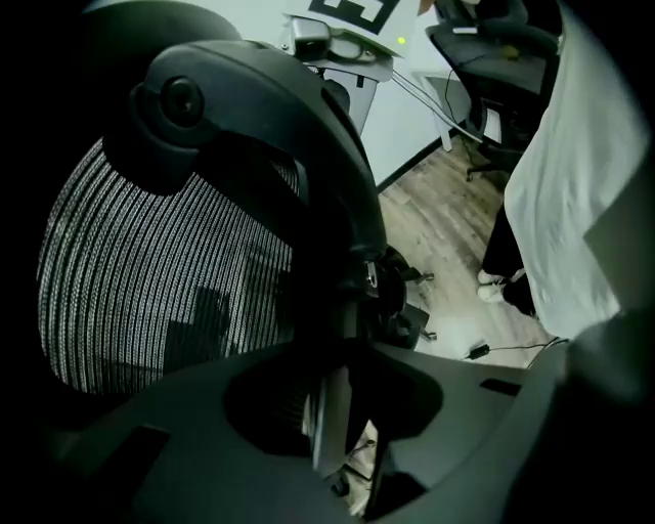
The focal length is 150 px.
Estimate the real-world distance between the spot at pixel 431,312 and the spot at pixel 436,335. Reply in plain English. distance from the spot at pixel 431,312 to the spot at pixel 436,335 is roughly 13.6 centimeters
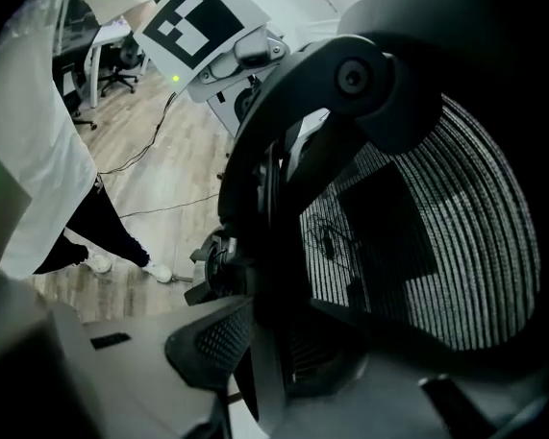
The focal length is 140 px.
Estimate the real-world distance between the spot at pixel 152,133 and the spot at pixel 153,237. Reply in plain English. distance from the spot at pixel 152,133 to the spot at pixel 153,237 is roughly 105.0 centimeters
